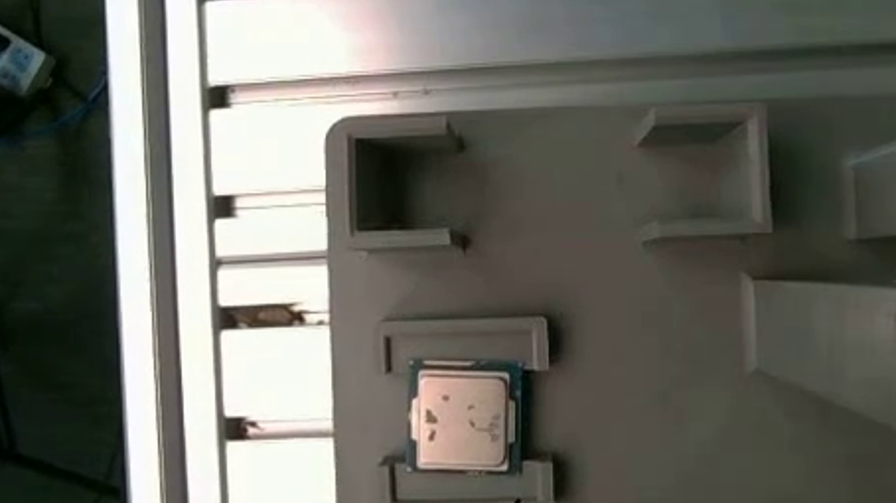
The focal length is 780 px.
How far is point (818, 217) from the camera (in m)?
0.263
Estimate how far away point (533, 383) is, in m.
0.267
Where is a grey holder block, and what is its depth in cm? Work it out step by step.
Location: (729, 129)
Endpoints: (699, 105), (706, 235)
Apparent size = sqrt((706 - 699)**2 + (235 - 105)**2) = 130 px
Actual size ~ 3.8 cm
Distance from the camera = focal length * actual size / apparent size = 780 * 3.8 / 130 = 22.8 cm
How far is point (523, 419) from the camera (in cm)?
26.3
